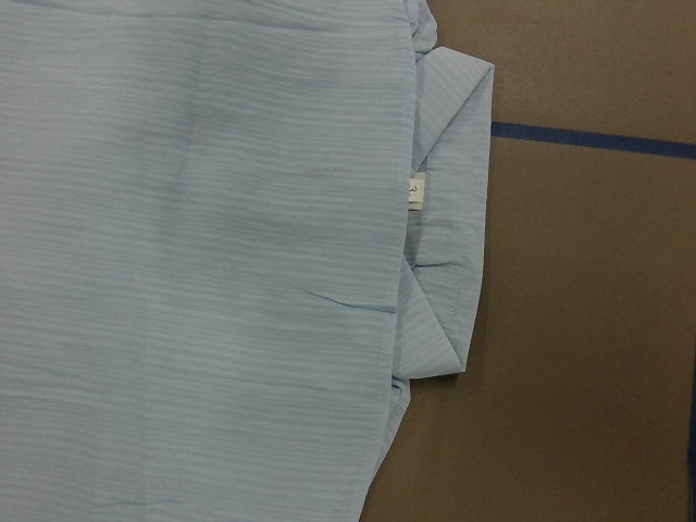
distance the spot at pixel (222, 62) to the spot at pixel (451, 481) (mm) = 306
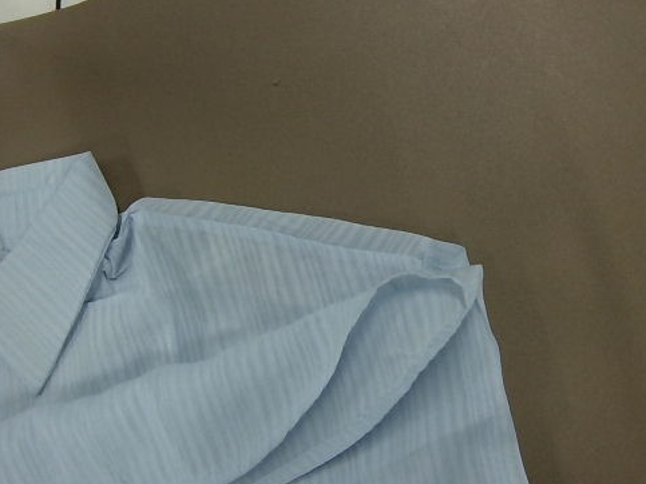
distance the spot at pixel (563, 270) to the spot at pixel (175, 121) (mm) = 201
